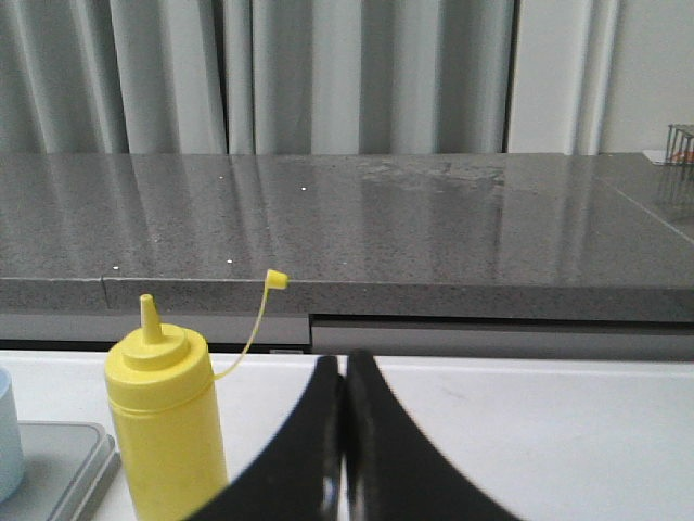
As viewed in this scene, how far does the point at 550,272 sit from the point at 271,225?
0.36m

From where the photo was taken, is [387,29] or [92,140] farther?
[92,140]

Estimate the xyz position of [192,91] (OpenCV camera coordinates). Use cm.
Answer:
(-30.7, -31.7, 109.0)

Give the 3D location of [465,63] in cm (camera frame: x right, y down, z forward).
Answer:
(24.2, -36.6, 106.5)

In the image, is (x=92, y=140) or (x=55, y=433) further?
(x=92, y=140)

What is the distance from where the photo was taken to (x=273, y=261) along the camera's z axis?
0.62 meters

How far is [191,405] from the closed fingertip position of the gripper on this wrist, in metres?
0.23

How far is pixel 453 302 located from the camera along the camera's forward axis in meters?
0.56

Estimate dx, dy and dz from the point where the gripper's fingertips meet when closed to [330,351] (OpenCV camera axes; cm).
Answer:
(-1.9, 8.7, 50.2)

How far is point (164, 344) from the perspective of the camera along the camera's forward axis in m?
0.32

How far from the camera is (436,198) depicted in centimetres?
82.9

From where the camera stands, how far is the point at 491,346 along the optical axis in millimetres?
597

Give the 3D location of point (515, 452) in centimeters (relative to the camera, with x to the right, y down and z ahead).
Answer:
(14.8, 17.5, 46.2)

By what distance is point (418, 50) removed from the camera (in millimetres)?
1050

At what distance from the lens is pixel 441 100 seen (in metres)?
1.07

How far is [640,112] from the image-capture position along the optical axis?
3.422 ft

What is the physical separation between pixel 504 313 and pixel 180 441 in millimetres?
364

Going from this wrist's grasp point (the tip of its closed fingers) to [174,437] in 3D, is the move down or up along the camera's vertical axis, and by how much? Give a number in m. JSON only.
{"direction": "down", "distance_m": 0.079}

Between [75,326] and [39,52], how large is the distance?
720mm

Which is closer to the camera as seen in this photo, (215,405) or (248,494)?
(248,494)

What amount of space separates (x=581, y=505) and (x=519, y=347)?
203mm

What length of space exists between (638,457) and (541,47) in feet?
2.62

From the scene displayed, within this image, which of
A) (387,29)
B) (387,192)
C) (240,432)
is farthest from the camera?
(387,29)

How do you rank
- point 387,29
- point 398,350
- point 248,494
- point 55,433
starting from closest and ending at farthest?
1. point 248,494
2. point 55,433
3. point 398,350
4. point 387,29

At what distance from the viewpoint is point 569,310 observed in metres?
0.55

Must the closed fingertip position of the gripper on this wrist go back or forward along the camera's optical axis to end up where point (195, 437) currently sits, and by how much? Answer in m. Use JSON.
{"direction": "forward", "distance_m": 0.207}

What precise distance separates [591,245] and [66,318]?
2.054ft
